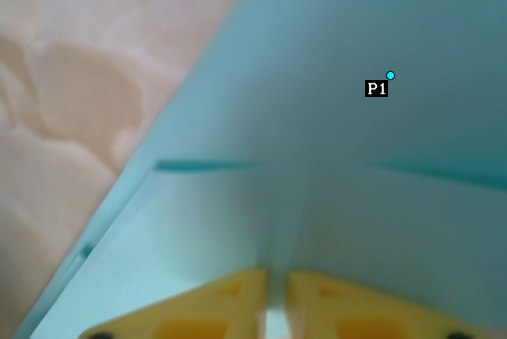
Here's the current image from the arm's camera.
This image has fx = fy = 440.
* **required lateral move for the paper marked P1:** Right.
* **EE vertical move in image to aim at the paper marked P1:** Up.
